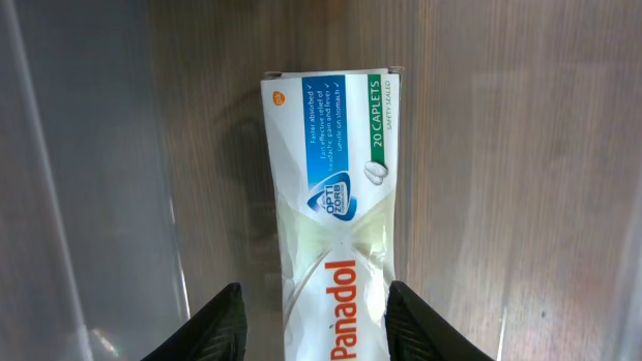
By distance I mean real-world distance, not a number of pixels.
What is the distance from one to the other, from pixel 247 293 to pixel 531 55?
17.1cm

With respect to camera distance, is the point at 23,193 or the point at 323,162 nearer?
the point at 323,162

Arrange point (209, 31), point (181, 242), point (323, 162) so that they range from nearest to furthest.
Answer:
point (323, 162) → point (209, 31) → point (181, 242)

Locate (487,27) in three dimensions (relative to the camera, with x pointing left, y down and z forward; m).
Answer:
(-0.071, -0.065, 0.142)

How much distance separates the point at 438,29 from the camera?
142 mm

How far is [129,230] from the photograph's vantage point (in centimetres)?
15.6

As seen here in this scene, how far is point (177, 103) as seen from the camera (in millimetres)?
144

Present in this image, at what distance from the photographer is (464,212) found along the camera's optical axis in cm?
16.2

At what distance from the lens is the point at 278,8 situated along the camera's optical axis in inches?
5.37

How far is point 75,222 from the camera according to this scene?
15.4cm

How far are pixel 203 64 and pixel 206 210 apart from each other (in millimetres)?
64

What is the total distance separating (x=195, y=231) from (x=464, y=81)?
0.459ft

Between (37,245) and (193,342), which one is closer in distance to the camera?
(193,342)

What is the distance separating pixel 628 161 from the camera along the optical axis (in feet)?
0.524

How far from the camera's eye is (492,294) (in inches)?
6.82

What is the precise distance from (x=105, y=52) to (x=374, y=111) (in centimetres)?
11.3

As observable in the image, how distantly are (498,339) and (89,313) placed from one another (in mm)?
213

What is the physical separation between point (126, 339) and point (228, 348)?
0.126 m

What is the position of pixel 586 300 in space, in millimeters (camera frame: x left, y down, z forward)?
(-141, 64, 177)

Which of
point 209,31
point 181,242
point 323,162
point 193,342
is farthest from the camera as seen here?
point 181,242

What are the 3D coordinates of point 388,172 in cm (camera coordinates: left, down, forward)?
(-2.4, -0.3, 11.9)

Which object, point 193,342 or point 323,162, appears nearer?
point 193,342

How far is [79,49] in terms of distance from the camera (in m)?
0.136
